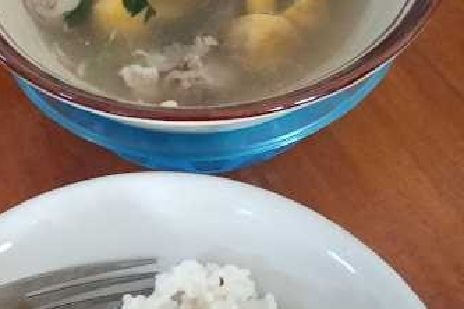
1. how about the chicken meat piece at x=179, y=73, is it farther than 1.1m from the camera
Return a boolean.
False
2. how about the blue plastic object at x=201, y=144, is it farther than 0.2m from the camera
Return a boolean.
True
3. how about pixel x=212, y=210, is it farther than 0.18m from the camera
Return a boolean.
True
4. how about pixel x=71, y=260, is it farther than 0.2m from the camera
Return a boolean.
True
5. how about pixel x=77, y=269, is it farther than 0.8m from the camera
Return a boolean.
False
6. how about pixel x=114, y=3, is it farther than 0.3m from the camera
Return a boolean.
True
